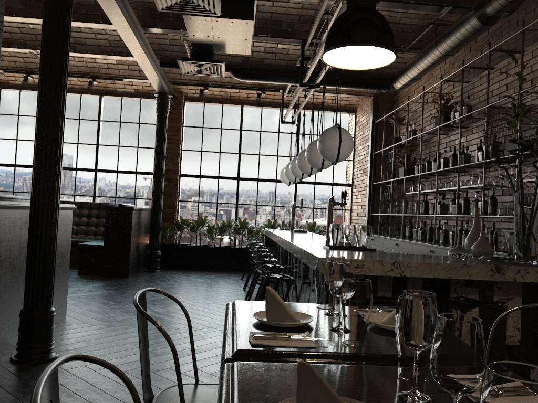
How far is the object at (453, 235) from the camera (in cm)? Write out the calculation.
Edge pixels: (453, 225), (453, 247)
Physical size ≈ 26.4 cm
Size in pixels = 247 - 225 = 22 px
Focal length ≈ 470 px
Distance from the camera = focal length · physical size / size in pixels = 470 · 26.4 / 22 = 564.0 cm
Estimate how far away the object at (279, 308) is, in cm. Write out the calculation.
Edge pixels: (266, 287), (313, 320)
Physical size ≈ 21.9 cm
Size in pixels = √((313 - 266)² + (320 - 287)²) = 57 px
Distance from the camera = focal length · physical size / size in pixels = 470 · 21.9 / 57 = 180.6 cm
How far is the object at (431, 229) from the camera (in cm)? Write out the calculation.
Edge pixels: (431, 220), (430, 242)
Physical size ≈ 30.6 cm
Size in pixels = √((431 - 430)² + (242 - 220)²) = 22 px
Distance from the camera = focal length · physical size / size in pixels = 470 · 30.6 / 22 = 653.7 cm
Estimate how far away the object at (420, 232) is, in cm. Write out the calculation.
Edge pixels: (421, 221), (420, 241)
Physical size ≈ 29.1 cm
Size in pixels = √((421 - 420)² + (241 - 221)²) = 20 px
Distance from the camera = focal length · physical size / size in pixels = 470 · 29.1 / 20 = 683.9 cm
